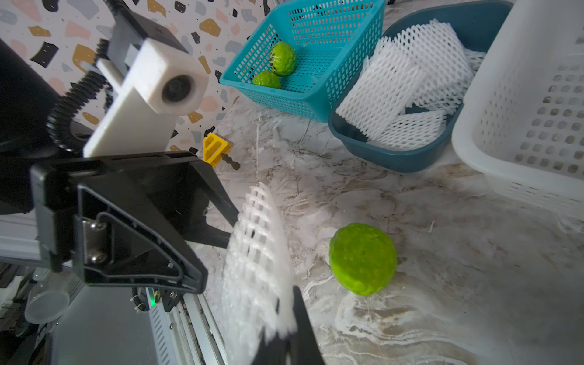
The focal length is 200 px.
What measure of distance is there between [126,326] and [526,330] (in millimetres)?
654

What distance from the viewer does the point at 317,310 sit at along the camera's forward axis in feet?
0.893

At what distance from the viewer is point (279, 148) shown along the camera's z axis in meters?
0.455

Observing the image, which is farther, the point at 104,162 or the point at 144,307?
the point at 144,307

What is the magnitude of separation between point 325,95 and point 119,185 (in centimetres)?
31.0

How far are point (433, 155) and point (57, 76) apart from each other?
0.777 meters

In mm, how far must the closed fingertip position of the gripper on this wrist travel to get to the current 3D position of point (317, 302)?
212

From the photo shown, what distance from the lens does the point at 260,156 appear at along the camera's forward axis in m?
0.477

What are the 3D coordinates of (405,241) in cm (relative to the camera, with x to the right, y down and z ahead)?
(14.7, 7.0, 25.5)

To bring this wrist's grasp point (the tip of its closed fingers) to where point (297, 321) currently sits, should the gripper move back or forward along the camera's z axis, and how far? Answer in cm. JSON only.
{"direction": "back", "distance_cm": 2.5}

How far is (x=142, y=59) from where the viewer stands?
0.111m

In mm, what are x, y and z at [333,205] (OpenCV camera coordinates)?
(73, 36, 327)

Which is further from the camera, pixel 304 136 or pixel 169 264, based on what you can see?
pixel 304 136

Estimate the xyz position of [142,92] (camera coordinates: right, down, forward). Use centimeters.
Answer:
(-8.2, -4.7, 11.6)

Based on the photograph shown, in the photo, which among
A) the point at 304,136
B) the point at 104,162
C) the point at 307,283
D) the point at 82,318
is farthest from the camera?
the point at 82,318

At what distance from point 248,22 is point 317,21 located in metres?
0.298

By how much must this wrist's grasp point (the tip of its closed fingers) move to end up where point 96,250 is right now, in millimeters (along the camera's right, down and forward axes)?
(-111, -13, 23)

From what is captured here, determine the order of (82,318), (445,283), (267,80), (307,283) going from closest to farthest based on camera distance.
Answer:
(445,283) → (307,283) → (267,80) → (82,318)

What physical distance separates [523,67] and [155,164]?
362mm

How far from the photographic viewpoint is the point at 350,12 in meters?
0.428

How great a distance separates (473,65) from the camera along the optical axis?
0.909 feet

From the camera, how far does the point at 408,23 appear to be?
330 millimetres

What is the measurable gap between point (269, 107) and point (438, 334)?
49.6 centimetres

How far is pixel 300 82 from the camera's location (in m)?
0.521

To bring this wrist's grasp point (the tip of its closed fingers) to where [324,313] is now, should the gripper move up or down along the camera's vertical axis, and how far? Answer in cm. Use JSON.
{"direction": "down", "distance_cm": 11.0}

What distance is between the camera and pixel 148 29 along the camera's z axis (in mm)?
111
